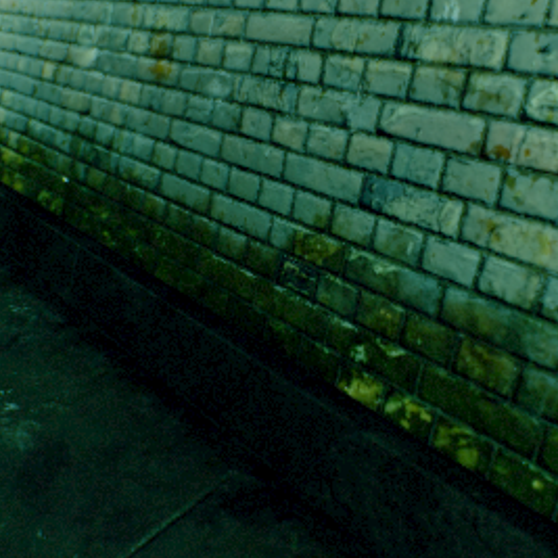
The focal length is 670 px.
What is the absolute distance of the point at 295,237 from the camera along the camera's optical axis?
185 cm

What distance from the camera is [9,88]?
350 cm

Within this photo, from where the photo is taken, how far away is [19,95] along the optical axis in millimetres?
3392

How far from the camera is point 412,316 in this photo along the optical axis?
60.4 inches

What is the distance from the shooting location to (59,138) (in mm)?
3032

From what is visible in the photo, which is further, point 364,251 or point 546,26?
point 364,251

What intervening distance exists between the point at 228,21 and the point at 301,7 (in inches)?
13.5

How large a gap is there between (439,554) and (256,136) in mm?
1232

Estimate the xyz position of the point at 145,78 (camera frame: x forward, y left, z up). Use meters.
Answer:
(2.48, 0.47, 0.74)

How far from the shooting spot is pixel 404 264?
5.09 feet

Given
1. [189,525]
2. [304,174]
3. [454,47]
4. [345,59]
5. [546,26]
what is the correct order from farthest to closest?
[304,174]
[345,59]
[189,525]
[454,47]
[546,26]

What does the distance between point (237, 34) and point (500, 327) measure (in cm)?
125

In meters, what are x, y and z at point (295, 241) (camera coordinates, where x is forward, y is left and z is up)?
(1.85, -0.06, 0.11)

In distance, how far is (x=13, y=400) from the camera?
84.2 inches

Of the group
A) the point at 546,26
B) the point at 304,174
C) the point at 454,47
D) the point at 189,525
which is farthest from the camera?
the point at 304,174

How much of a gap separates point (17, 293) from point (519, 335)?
2.03 m

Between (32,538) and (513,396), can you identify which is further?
(32,538)

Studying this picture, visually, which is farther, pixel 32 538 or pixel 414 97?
pixel 32 538

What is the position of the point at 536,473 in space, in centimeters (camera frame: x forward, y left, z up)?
(130, -52, -38)

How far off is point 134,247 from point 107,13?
973 mm

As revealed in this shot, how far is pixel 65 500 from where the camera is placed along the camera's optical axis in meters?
1.74

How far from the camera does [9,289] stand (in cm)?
275

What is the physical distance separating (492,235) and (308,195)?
59 centimetres
